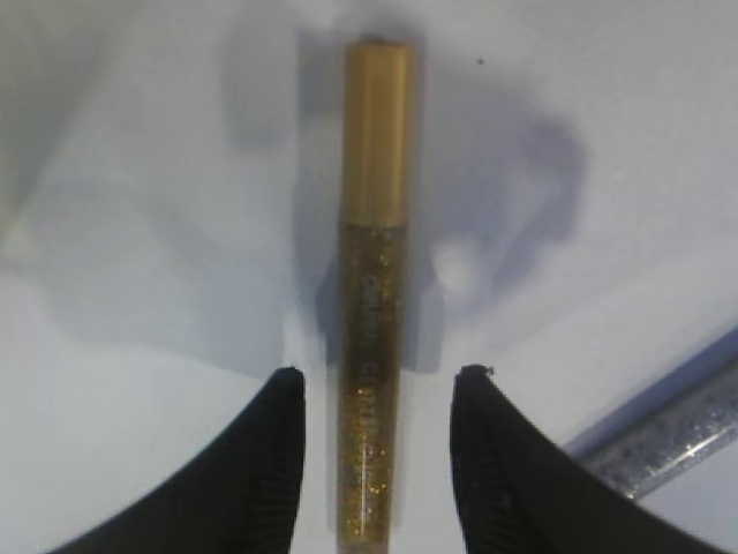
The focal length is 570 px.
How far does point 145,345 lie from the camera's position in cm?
12.7

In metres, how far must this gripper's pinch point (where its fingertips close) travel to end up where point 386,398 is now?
0.004

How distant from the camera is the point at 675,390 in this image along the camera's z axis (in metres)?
0.139

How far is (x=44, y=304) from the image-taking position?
12.2cm

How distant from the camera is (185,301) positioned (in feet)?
0.405

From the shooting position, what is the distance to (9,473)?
0.461 feet

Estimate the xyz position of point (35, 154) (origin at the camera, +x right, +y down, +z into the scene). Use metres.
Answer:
(-0.064, -0.020, 0.109)

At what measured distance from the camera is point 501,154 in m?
0.113

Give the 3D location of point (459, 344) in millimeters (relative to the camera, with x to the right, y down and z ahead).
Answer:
(21, 20, 131)

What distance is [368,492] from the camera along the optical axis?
0.441 feet

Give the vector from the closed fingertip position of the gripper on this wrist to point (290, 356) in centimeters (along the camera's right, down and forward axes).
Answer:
(-2.1, -0.9, 1.0)

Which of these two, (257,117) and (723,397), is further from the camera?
(723,397)

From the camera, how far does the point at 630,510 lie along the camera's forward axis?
2.76 inches

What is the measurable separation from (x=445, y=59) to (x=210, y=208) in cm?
5.4

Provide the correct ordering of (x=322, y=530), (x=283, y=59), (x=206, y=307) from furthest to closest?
1. (x=322, y=530)
2. (x=206, y=307)
3. (x=283, y=59)

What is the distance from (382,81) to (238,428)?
62 millimetres

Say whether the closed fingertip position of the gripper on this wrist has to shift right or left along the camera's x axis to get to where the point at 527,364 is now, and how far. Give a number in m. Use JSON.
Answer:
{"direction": "right", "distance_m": 0.035}

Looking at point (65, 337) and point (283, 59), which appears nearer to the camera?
point (283, 59)

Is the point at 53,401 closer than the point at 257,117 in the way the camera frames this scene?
No

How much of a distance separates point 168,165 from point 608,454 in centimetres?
12.3

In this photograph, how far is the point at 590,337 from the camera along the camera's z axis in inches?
5.21

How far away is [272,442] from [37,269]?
0.220 ft

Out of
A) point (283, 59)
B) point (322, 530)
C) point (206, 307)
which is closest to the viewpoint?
point (283, 59)

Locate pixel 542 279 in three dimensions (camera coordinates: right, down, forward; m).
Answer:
(0.038, 0.005, 0.125)

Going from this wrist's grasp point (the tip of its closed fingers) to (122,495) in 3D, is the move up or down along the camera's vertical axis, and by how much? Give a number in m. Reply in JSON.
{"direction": "down", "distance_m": 0.028}

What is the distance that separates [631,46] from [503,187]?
3.4 cm

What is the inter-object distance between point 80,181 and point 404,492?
10.7 centimetres
